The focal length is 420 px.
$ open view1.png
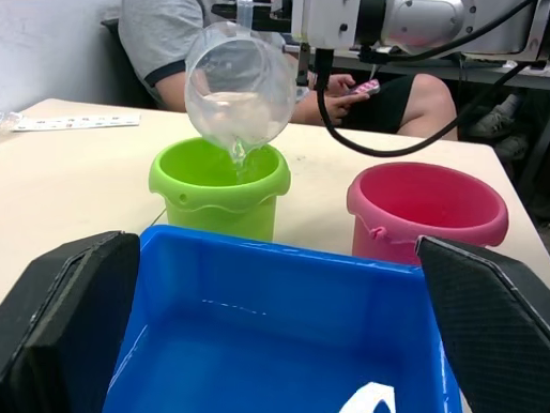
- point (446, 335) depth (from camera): 9 centimeters.
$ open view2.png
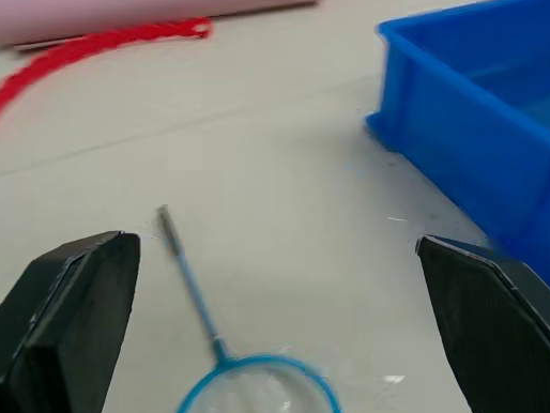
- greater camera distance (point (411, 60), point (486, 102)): Point (411, 60).
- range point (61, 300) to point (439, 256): 7 centimeters.
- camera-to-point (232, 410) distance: 18 centimeters.
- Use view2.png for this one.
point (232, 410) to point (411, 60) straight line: 21 centimeters.
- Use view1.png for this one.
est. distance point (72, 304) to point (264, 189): 26 centimeters.
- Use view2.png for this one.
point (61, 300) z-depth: 6 centimeters.
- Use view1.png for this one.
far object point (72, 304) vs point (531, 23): Point (531, 23).
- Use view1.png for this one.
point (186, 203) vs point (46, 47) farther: Point (46, 47).
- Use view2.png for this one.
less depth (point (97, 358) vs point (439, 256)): Point (97, 358).
